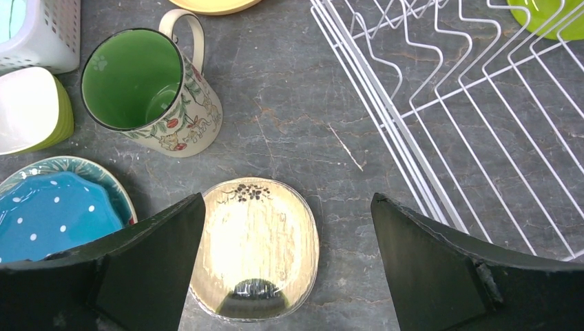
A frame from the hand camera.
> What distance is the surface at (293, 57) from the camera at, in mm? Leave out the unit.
375
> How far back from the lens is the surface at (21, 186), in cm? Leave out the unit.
34.2
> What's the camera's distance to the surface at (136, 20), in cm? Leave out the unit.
41.1
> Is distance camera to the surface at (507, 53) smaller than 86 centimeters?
Yep.
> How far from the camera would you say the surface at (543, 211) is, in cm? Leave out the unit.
30.5
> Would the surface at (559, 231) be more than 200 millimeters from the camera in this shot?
Yep.
